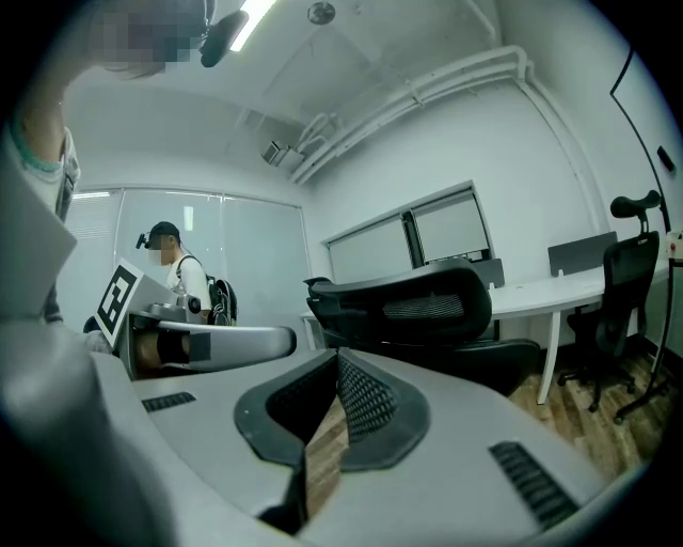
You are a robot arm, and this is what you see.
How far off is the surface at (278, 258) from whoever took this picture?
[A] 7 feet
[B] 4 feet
[A]
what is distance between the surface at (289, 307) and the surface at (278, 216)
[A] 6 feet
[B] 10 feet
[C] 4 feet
[C]
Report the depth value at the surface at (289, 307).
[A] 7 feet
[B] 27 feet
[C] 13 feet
[A]
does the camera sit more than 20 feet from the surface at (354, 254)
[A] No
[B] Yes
[A]
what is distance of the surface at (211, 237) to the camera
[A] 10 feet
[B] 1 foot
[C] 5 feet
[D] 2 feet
[C]
